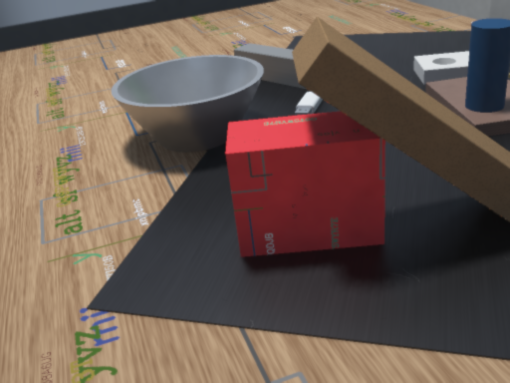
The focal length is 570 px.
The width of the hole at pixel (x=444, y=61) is 22 mm.
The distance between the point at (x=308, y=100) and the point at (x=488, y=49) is 157 mm.
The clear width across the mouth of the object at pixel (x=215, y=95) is 116 mm.
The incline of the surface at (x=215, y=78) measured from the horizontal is 60 degrees.
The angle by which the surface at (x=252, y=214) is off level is 90 degrees.
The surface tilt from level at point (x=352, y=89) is 90 degrees.
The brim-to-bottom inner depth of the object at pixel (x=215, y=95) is 45 mm.
